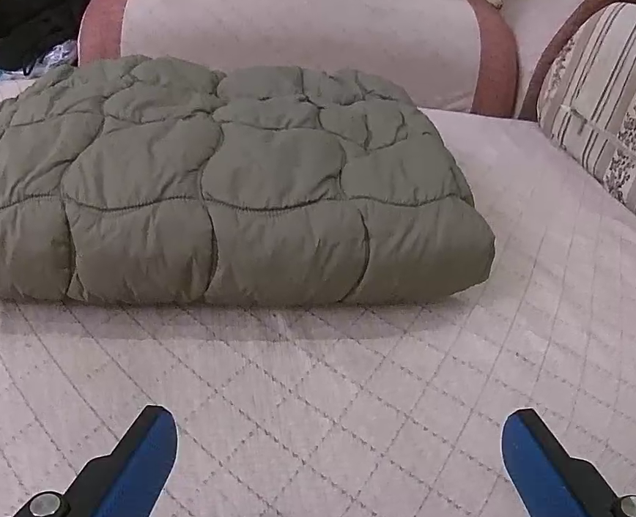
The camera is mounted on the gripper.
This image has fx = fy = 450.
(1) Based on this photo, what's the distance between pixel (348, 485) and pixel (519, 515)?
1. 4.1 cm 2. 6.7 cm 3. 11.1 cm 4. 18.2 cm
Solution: 3
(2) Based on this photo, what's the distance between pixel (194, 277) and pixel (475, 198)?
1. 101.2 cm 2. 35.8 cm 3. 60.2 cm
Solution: 2
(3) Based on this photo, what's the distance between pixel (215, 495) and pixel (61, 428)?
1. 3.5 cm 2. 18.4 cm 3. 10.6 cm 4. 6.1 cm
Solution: 3
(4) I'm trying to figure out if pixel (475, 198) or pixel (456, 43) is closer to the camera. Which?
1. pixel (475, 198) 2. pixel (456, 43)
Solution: 1
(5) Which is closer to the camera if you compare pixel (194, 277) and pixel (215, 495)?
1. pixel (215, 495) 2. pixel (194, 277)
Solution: 1
